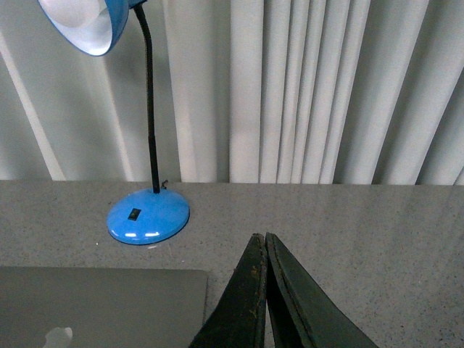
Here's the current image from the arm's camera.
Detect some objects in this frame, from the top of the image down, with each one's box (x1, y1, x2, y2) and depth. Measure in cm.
1. blue desk lamp: [38, 0, 189, 244], 47.5 cm
2. white curtain: [0, 0, 464, 185], 48.8 cm
3. gray mat: [0, 267, 207, 348], 35.0 cm

